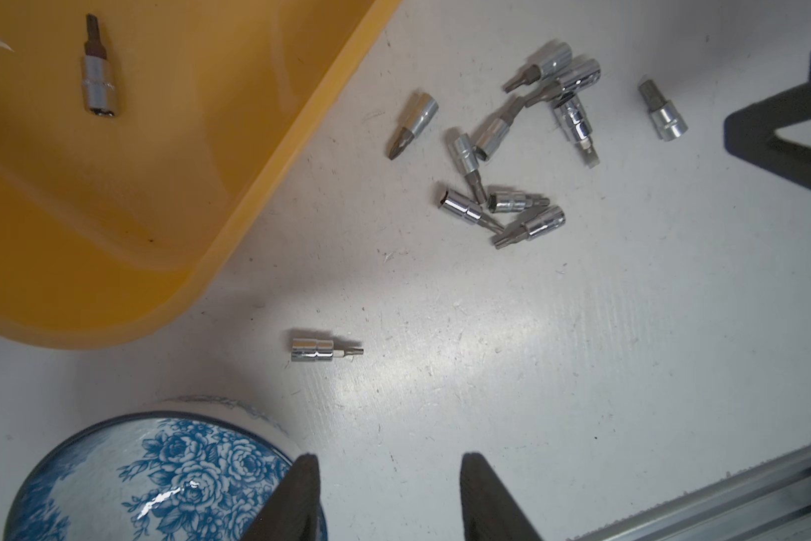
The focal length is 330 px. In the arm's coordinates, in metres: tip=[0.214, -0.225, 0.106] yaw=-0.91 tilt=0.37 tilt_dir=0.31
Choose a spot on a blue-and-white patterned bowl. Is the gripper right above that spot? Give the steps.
Blue-and-white patterned bowl: at (164, 478)
Where the gripper would land: (338, 339)
Offset right in the image ≈ -0.089 m
Offset up in the image ≈ -0.060 m
Image right, in the arm's axes = (cos(yaw), sin(yaw)) = (cos(-0.91), sin(-0.91)) = (0.614, -0.790)
Image up, in the arm's axes = (-sin(yaw), cos(yaw)) = (0.790, 0.614)
Move = offset right * image right + offset up * image up = -0.089 * (0.614, -0.790) + (-0.060) * (0.790, 0.614) = (-0.102, 0.033) m
Target = tip + move = (0.214, -0.225) + (-0.102, 0.033) = (0.112, -0.192) m
Length of the move = sqrt((-0.102)^2 + 0.033^2) = 0.107 m
Lined up (within 0.02 m)? 0.107 >= 0.02, so no
